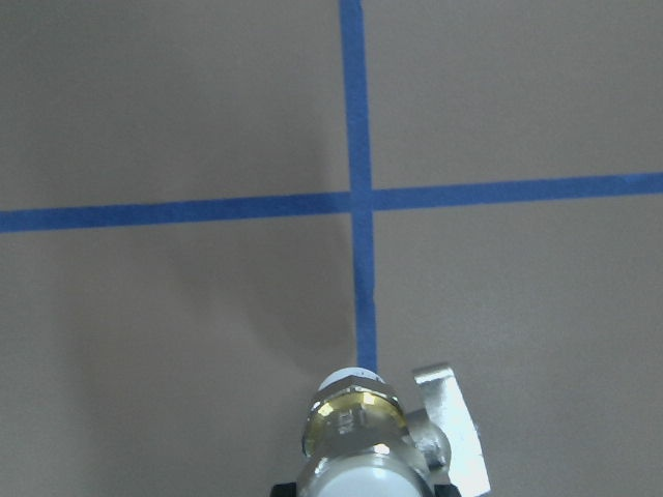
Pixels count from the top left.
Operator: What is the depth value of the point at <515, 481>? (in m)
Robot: 0.258 metres.
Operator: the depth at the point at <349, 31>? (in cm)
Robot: 20.7 centimetres.
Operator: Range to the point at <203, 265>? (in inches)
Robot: 9.0 inches.
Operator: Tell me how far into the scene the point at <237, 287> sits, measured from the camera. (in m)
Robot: 0.230 metres.
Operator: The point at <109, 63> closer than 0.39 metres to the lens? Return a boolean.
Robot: True
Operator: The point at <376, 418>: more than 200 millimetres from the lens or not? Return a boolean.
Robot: False
